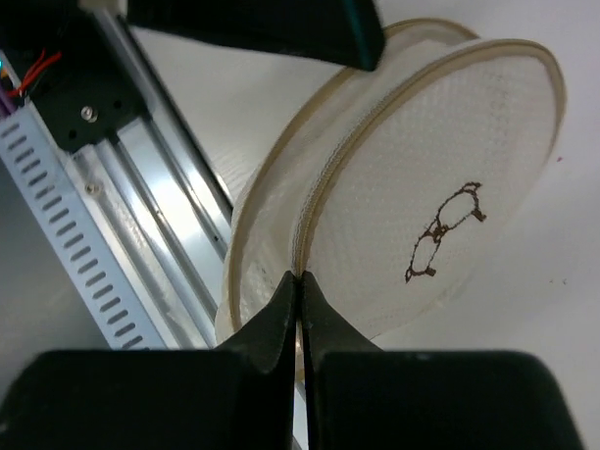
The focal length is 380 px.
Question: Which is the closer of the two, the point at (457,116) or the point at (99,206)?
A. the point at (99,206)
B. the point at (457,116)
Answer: B

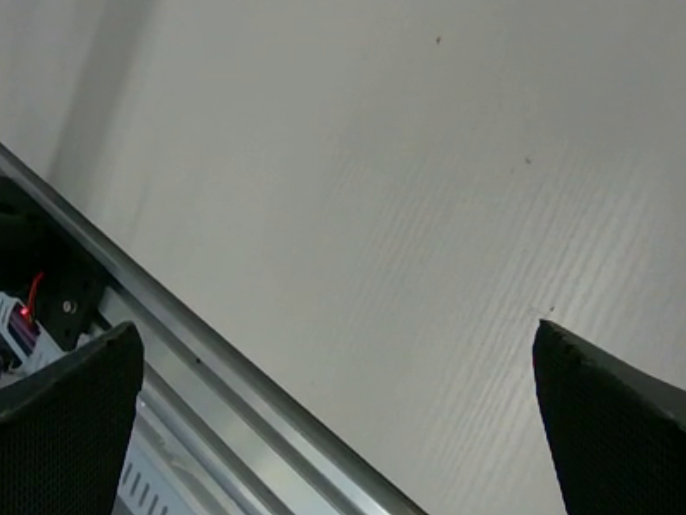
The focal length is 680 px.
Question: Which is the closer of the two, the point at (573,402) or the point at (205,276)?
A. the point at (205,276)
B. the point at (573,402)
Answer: B

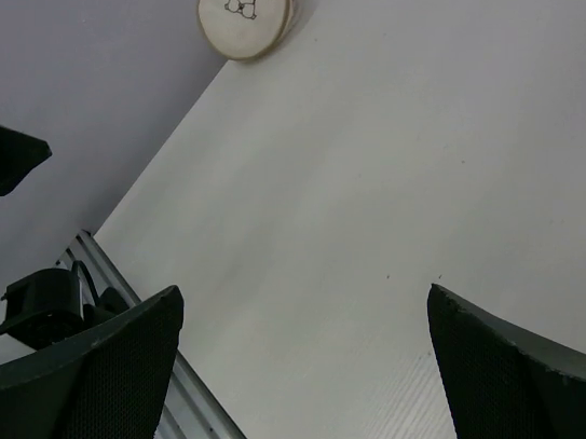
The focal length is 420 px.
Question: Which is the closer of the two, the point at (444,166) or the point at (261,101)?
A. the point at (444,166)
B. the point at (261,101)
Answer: A

